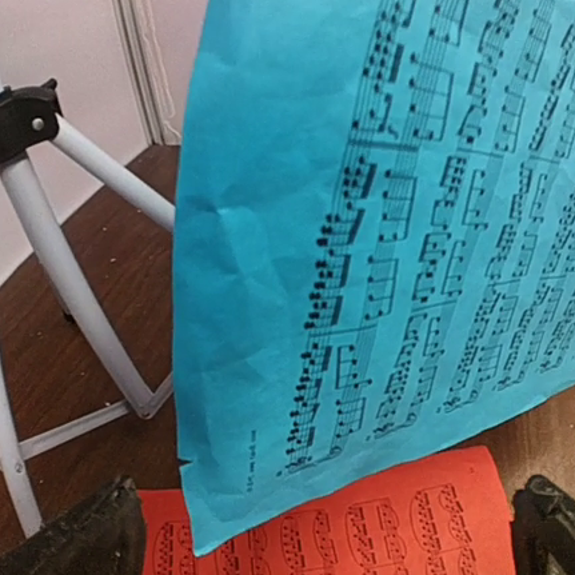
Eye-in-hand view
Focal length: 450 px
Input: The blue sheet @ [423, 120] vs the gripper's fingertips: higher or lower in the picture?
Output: higher
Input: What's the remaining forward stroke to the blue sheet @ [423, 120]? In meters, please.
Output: 0.046
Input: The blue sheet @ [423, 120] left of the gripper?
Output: no
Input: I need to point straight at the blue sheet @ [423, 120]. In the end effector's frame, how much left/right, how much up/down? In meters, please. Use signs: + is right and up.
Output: 0.022, 0.078
